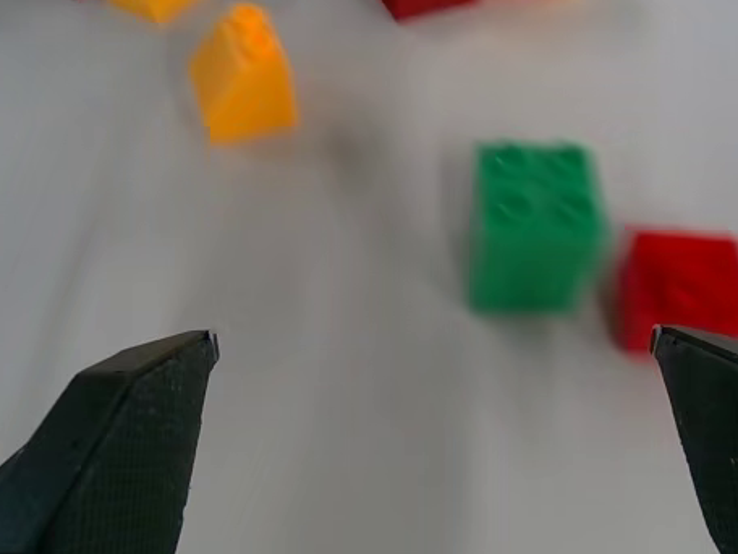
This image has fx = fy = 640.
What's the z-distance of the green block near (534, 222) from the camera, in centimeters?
Approximately 16.4 centimeters.
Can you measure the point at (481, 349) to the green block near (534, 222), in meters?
0.039 meters or so.
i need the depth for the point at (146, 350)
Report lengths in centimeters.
It's about 8.8 centimeters away.
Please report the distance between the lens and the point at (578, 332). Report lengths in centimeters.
I'd estimate 17.9 centimeters.
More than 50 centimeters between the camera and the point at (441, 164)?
nope
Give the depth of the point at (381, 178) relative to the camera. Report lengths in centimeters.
Around 21.6 centimeters.
